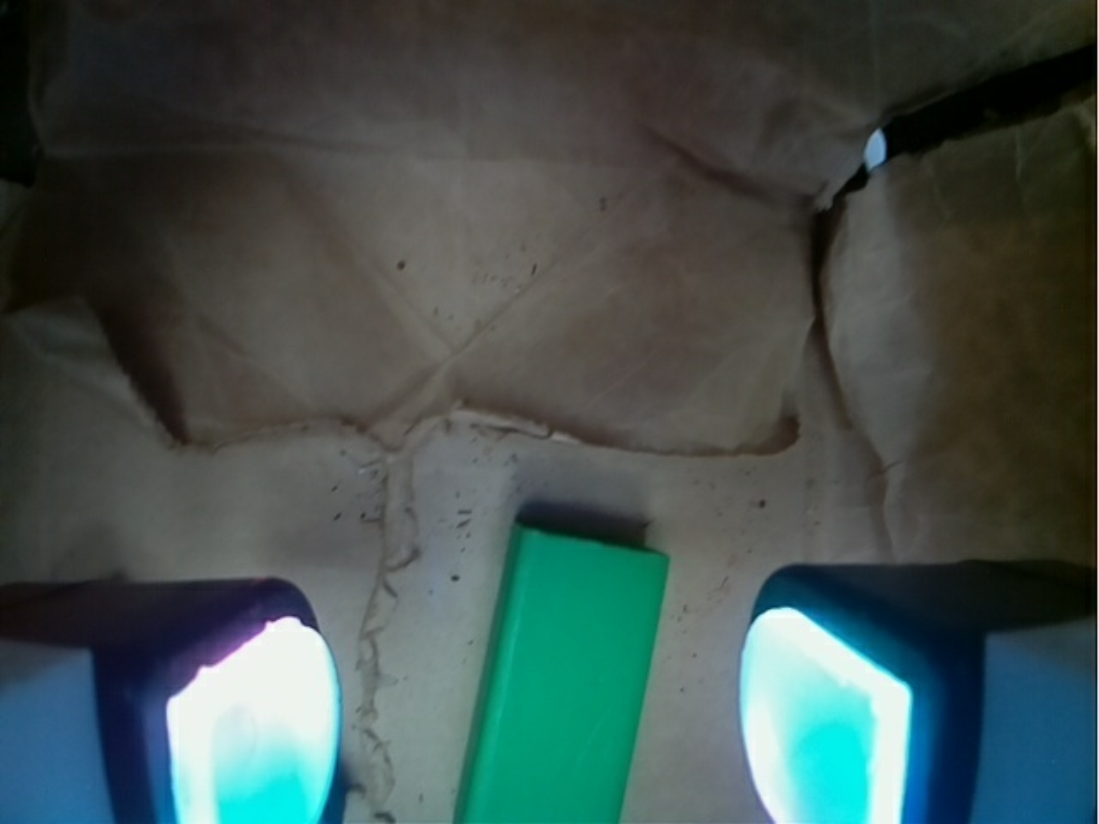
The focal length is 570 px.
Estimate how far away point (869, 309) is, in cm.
10.9
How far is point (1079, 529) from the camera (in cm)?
8.2
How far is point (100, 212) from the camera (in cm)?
9.4
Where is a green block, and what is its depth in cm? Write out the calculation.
Location: (577, 608)
Edge pixels: (485, 672), (640, 702)
Size in pixels = sqrt((640 - 485)**2 + (702 - 672)**2) = 158 px
Actual size ~ 2.9 cm
Distance = focal length * actual size / size in pixels = 570 * 2.9 / 158 = 10.5 cm
